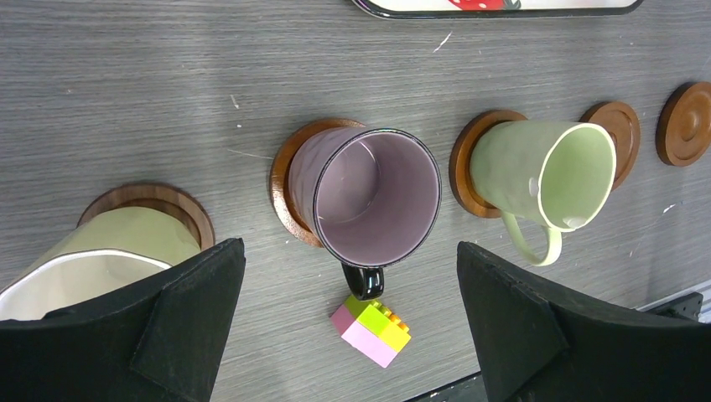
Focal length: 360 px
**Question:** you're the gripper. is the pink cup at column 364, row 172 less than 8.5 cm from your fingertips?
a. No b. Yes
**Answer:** a.

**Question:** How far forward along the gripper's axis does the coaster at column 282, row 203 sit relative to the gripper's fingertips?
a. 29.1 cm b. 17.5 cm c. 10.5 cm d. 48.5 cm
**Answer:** c.

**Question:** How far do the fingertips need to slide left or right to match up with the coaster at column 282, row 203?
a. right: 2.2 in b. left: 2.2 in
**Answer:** b.

